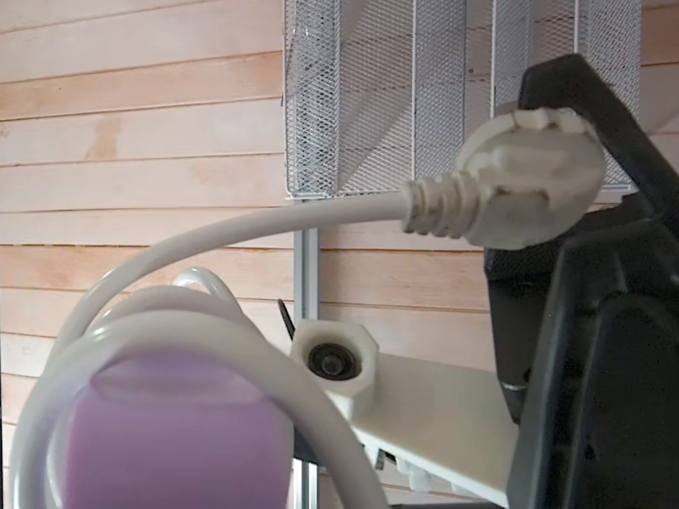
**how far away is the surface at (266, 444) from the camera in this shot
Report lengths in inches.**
around 3.1 inches

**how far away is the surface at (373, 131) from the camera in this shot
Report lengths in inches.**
around 23.9 inches

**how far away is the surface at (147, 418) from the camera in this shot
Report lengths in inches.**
around 2.9 inches

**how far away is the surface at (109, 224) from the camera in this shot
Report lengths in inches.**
around 28.3 inches

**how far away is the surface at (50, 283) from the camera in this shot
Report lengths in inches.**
around 29.1 inches

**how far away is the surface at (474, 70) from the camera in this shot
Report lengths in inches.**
around 23.3 inches

